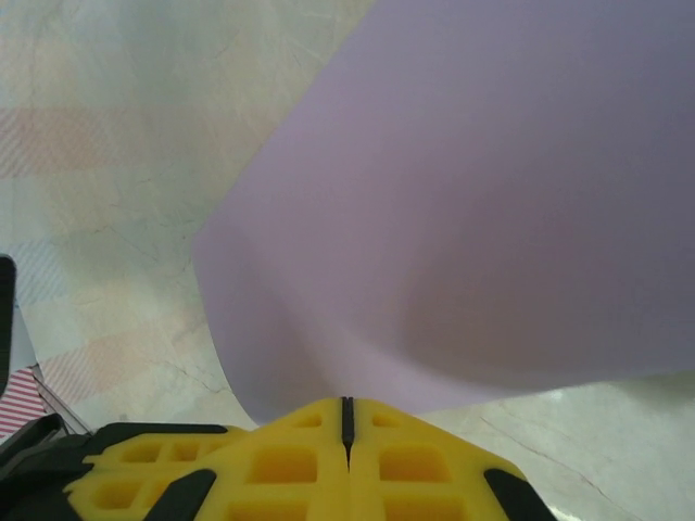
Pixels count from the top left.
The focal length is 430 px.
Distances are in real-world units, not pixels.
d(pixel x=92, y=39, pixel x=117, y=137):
4.7 cm
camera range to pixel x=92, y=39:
20.8 cm
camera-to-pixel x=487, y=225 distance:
10.2 cm
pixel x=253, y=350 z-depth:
18.8 cm
